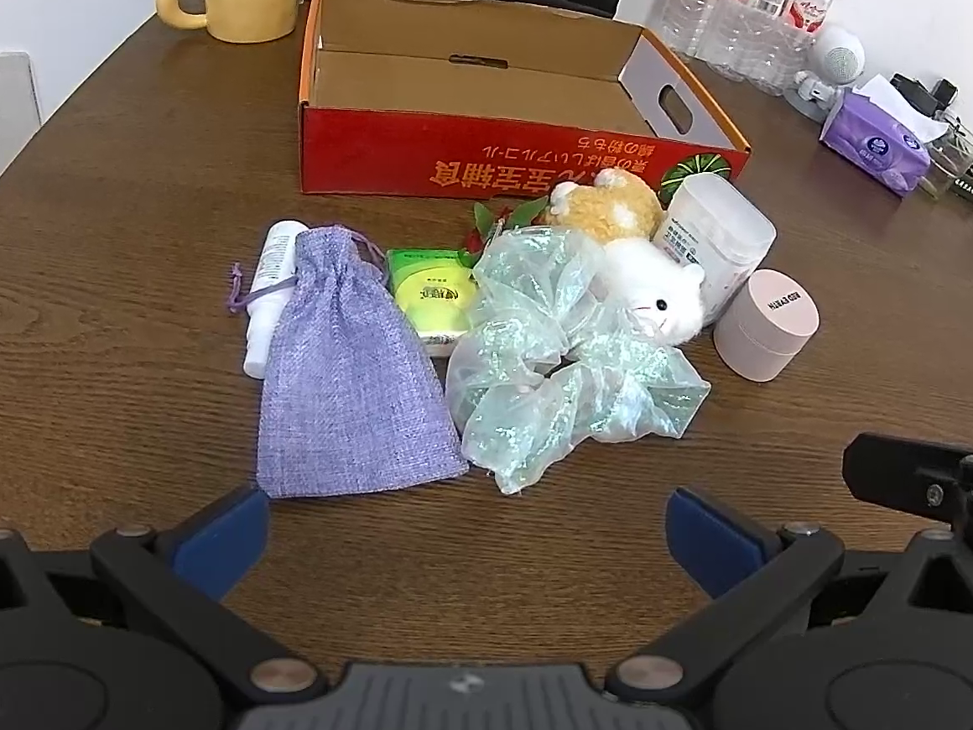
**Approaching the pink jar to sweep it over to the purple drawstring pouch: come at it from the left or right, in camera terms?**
right

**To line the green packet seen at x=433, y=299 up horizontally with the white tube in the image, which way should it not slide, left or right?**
right

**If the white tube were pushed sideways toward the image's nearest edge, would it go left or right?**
left

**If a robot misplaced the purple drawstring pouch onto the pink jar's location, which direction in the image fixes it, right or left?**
left

